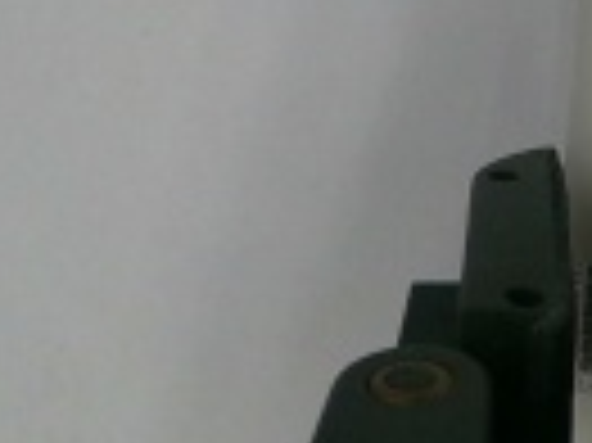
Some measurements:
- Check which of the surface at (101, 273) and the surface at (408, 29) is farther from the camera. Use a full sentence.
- Between the surface at (408, 29) and the surface at (101, 273), the one that lies farther from the camera is the surface at (101, 273).
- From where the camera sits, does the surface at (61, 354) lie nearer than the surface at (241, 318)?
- No
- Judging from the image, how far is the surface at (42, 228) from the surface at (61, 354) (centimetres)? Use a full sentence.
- The estimated distance from the surface at (61, 354) to the surface at (42, 228) is 2.0 cm.
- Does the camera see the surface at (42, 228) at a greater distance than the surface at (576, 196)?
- Yes
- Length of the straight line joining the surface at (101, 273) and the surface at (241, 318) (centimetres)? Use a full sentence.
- As the crow flies, the surface at (101, 273) to the surface at (241, 318) is 2.6 cm.
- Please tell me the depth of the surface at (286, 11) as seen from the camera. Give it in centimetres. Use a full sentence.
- The surface at (286, 11) is at a depth of 12.7 cm.
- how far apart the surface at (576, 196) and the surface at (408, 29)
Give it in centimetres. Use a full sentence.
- The surface at (408, 29) lies at a distance from the surface at (576, 196) of about 3.6 cm.
